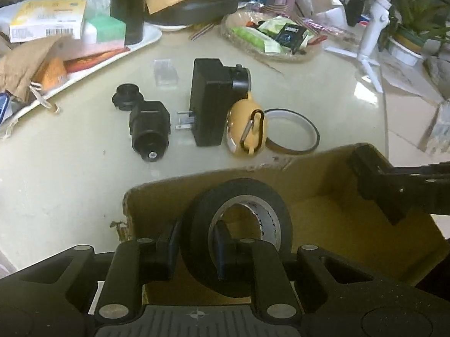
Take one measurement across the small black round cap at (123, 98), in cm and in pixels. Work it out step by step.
Physical size ≈ 3.8 cm
Edges: (115, 106), (137, 87)
Size in pixels = √((137 - 115)² + (106 - 87)²) = 29 px
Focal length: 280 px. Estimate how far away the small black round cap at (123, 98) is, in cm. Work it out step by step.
Distance = focal length · physical size / size in pixels = 280 · 3.8 / 29 = 36.7 cm
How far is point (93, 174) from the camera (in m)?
0.278
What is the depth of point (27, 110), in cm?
30.4
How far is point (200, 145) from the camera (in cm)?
31.9
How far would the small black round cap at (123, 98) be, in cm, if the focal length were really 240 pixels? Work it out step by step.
Distance = focal length · physical size / size in pixels = 240 · 3.8 / 29 = 31.4 cm
